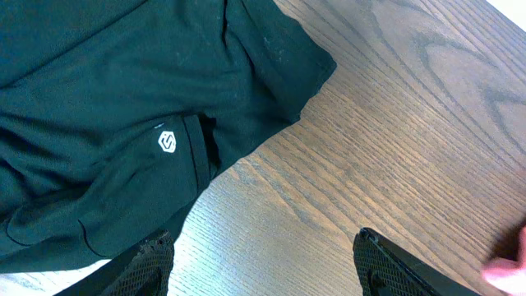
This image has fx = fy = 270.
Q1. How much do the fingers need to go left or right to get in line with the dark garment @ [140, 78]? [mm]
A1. 124 mm left

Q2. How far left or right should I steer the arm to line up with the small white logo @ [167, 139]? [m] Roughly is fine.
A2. 0.09 m left

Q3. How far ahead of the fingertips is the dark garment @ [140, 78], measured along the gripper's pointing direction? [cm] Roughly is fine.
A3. 20 cm

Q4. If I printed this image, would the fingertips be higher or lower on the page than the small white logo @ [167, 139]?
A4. lower

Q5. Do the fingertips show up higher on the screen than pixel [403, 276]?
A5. yes

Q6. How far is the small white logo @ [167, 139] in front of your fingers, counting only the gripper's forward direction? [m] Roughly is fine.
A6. 0.14 m

